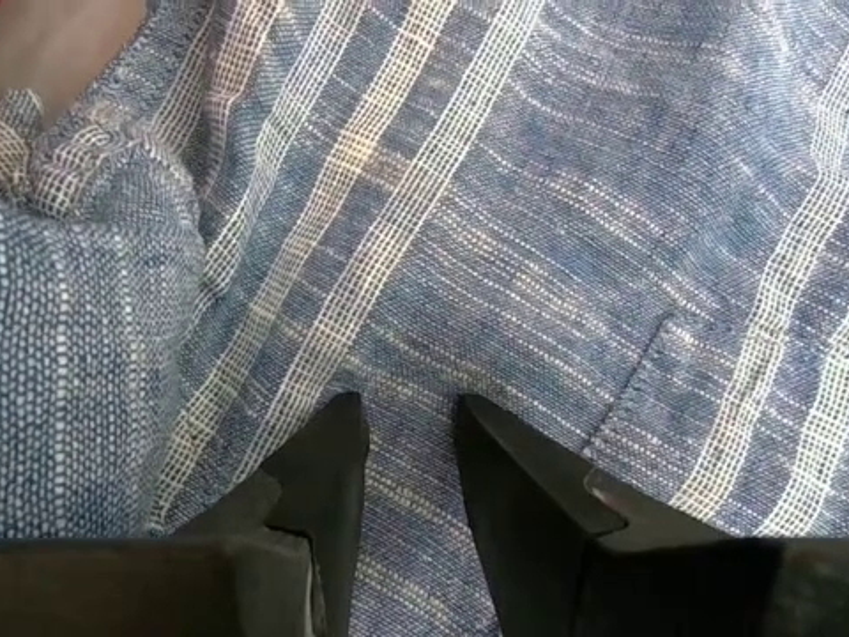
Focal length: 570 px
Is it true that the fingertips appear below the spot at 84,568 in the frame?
No.

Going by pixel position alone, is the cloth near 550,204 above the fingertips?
Yes.

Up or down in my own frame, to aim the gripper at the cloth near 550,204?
Shift up.

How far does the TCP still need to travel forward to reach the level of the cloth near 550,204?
15 millimeters forward.

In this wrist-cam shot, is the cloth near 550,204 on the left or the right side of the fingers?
Looks like right.

